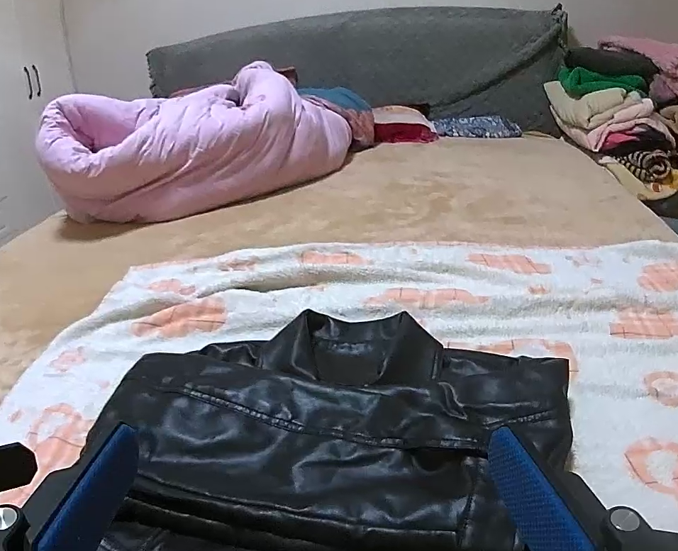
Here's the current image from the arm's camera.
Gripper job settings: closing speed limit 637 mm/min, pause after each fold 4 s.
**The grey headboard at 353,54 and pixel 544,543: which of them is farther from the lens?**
The grey headboard at 353,54.

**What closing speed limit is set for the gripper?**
637 mm/min

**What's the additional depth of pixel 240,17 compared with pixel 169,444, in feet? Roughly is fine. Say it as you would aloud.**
Six feet.

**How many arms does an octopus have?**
An octopus has eight arms.

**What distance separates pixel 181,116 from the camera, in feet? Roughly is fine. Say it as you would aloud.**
Three feet.

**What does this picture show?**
Two blue-padded gripper fingers are over a black jacket on a bed, with a bundled pink quilt and a pile of fabrics further back.

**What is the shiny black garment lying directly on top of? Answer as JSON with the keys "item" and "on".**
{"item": "black garment", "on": "white blanket with orange patterns"}

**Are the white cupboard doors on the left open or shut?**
Shut

